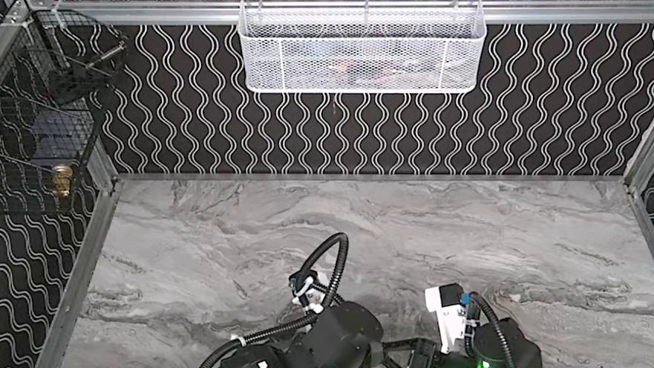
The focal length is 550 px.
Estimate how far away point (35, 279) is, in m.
0.98
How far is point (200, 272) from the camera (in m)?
1.07
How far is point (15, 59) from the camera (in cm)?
85.7
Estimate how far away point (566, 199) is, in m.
1.19
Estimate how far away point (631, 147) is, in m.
1.20
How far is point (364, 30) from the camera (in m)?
0.60
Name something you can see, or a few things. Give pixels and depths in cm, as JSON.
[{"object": "aluminium horizontal back rail", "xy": [41, 12], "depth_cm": 92.7}, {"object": "white wire mesh basket", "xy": [408, 50], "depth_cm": 96.2}, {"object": "brass padlock in basket", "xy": [61, 173], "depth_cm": 82.1}, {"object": "black wire mesh basket", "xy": [25, 142], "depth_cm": 94.8}]
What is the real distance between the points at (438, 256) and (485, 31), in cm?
42.7
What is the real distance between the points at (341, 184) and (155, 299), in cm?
45.8
